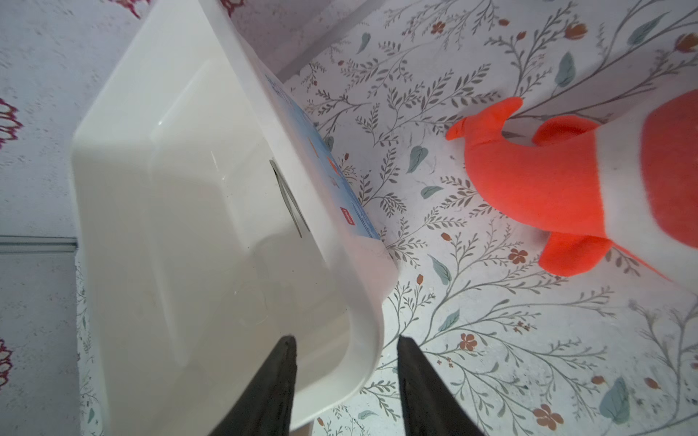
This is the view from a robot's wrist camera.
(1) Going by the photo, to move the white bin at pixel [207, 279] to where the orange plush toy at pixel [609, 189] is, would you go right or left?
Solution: right
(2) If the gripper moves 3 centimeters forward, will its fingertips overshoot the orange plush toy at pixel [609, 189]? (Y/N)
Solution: N
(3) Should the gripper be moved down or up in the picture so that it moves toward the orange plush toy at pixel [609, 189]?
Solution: up
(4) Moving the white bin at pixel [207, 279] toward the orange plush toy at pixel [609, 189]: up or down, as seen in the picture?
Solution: up
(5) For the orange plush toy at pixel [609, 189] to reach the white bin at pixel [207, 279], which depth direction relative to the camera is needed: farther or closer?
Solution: farther
